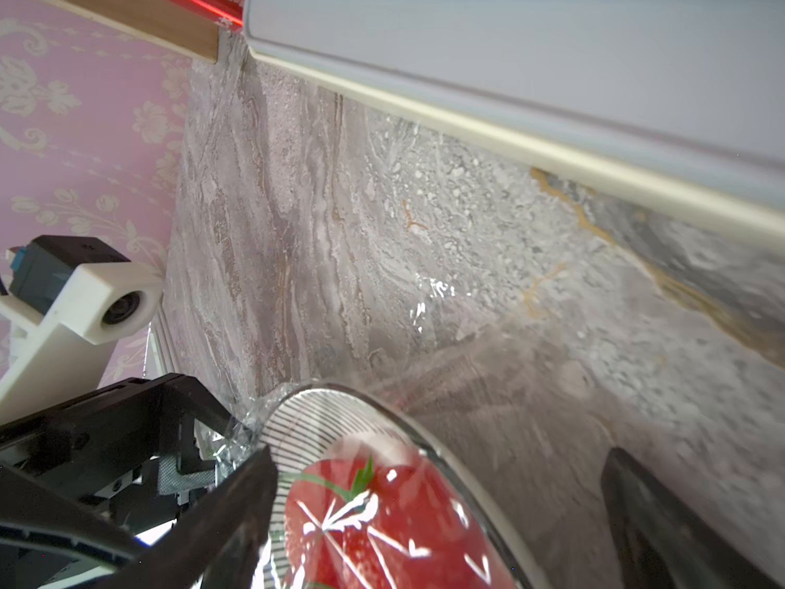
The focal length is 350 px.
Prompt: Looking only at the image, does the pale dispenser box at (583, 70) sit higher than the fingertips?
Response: yes

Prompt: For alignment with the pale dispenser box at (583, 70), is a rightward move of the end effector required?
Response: yes

